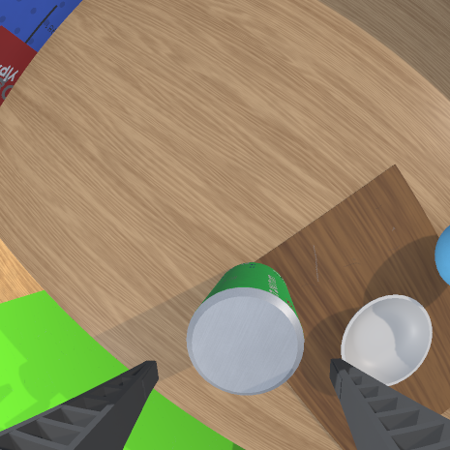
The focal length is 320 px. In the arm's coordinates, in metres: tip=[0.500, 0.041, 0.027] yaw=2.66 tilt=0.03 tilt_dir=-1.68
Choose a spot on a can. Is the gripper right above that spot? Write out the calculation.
Can: at (246, 332)
Where the gripper would land: (243, 362)
Gap right in the image ≈ 0.002 m
Gap up in the image ≈ 0.018 m
Image right, in the arm's axes = (cos(yaw), sin(yaw)) = (cos(2.66), sin(2.66)) = (-0.886, 0.463)
Image up, in the arm's axes = (-sin(yaw), cos(yaw)) = (-0.463, -0.886)
Move = gap right · image right + gap up · image up = 0.002 · (-0.886, 0.463) + 0.018 · (-0.463, -0.886) = (-0.010, -0.015) m
Target = tip + move = (0.500, 0.041) + (-0.010, -0.015) = (0.490, 0.026) m
Length of the move = √((-0.010)² + (-0.015)²) = 0.018 m
Lined up (within 0.02 m)? 0.018 < 0.02, so yes
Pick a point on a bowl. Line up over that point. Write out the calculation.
Bowl: at (388, 338)
Where the gripper would land: (243, 362)
Gap right in the image ≈ 0.132 m
Gap up in the image ≈ -0.038 m, after correcting for the viewing angle (in raw pixels, the point is above the landing spot)
Image right, in the arm's axes = (cos(yaw), sin(yaw)) = (cos(2.66), sin(2.66)) = (-0.886, 0.463)
Image up, in the arm's axes = (-sin(yaw), cos(yaw)) = (-0.463, -0.886)
Move = gap right · image right + gap up · image up = 0.132 · (-0.886, 0.463) + (-0.038) · (-0.463, -0.886) = (-0.099, 0.095) m
Target = tip + move = (0.500, 0.041) + (-0.099, 0.095) = (0.401, 0.136) m
Length of the move = √((-0.099)² + 0.095²) = 0.137 m
Lined up already (within 0.02 m)? 0.137 ≥ 0.02, so no
